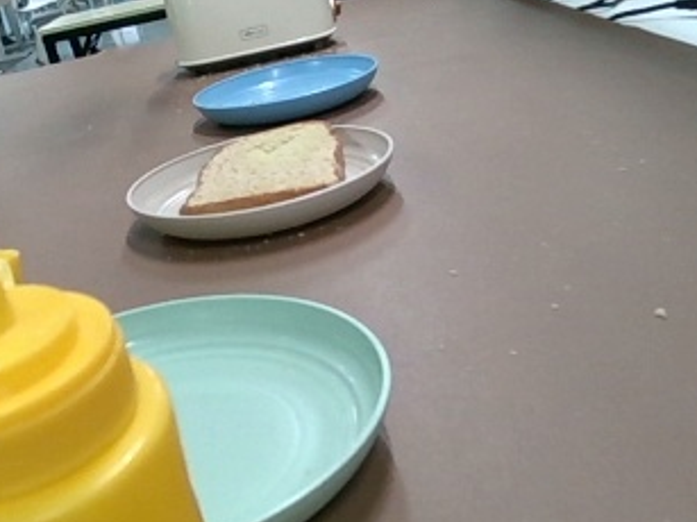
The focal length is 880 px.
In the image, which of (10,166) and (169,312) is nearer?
(169,312)

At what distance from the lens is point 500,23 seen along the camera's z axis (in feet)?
3.824

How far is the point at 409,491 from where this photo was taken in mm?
315

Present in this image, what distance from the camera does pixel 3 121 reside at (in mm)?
1182

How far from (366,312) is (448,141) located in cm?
29.4

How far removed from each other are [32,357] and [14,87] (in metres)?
1.507

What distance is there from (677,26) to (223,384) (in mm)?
777

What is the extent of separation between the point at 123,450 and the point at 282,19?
3.844 feet

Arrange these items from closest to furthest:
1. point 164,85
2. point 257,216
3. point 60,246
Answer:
point 257,216, point 60,246, point 164,85

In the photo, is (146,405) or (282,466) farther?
(282,466)

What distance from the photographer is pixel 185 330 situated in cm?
43.0

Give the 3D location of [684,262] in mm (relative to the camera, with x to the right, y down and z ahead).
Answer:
(161, 1, 454)

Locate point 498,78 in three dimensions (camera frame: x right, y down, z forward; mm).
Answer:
(141, -177, 886)

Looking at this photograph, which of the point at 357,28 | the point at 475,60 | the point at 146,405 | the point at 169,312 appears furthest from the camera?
the point at 357,28

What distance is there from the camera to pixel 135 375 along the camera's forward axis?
0.124 metres

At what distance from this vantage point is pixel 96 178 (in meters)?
0.800

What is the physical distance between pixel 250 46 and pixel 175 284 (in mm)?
769

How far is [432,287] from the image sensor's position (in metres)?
0.472

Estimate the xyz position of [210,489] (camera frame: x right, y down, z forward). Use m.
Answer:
(-0.052, 0.085, 0.323)

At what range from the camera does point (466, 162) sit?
657 millimetres

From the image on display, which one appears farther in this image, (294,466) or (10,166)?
(10,166)

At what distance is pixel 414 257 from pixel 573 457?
0.206 meters

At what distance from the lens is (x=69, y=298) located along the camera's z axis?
0.417 feet
